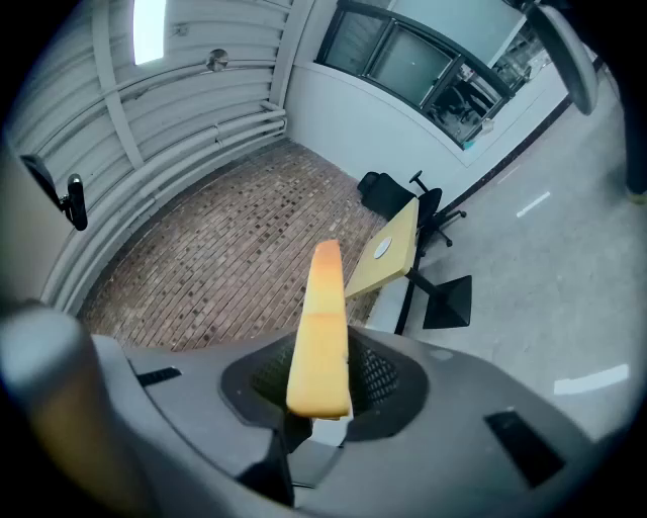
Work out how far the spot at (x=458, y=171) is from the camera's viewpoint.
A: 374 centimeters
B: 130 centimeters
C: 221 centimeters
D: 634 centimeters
B: 130 centimeters
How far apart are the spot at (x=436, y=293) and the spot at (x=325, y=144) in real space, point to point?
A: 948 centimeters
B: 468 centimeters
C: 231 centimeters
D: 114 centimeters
C: 231 centimeters
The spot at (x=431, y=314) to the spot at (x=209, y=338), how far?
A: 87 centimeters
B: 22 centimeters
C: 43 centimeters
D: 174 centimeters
D: 174 centimeters
